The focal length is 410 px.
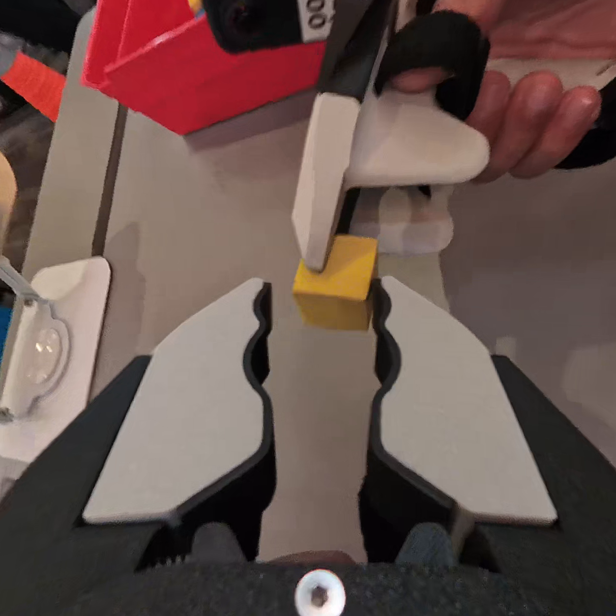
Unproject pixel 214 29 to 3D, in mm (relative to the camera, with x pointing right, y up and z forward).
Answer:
(-45, 137, 207)

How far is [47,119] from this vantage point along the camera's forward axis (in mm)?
2364

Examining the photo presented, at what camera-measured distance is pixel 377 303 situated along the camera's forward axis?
11.6 cm

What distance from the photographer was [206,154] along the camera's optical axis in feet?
1.398

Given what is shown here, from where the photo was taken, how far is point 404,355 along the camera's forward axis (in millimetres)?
92

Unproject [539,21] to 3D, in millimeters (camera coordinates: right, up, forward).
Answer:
(92, 113, 159)

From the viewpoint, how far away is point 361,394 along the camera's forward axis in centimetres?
27.3

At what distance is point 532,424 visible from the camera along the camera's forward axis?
74 millimetres

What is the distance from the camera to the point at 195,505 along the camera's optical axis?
0.208 ft

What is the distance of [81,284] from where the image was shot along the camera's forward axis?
19.02 inches

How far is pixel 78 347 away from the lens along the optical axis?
1.497 ft

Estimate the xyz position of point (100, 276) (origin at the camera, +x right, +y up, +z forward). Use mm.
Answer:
(-228, 33, 466)
